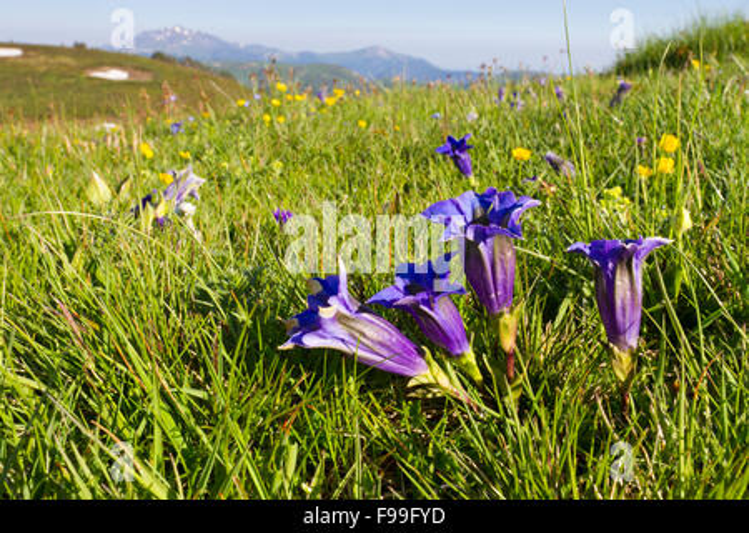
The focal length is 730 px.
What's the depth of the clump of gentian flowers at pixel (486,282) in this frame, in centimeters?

30.1 cm

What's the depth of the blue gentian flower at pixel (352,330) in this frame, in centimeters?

29.1 cm

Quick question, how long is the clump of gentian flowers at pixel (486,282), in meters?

0.155 m

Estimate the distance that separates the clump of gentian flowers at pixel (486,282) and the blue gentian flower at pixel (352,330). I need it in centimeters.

5.9 cm

